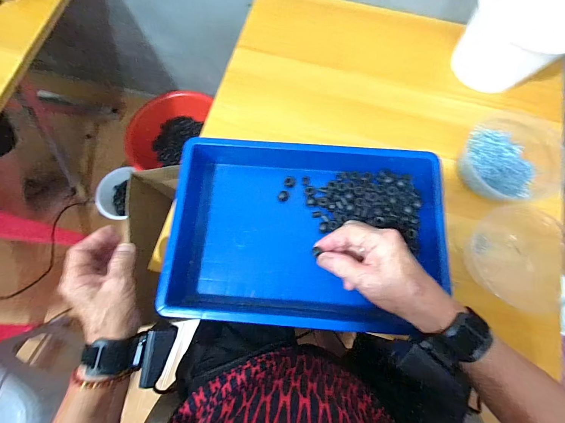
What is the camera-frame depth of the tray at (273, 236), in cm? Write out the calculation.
Edges: (170, 234), (448, 253)
True size across the line of sight ≈ 39.9 cm
Size in the image = √((448 − 170)² + (253 − 234)²) = 279 px
Focal length ≈ 270 px
Distance = focal length × true size ÷ size in the image = 270 × 39.9 ÷ 279 = 38.6 cm
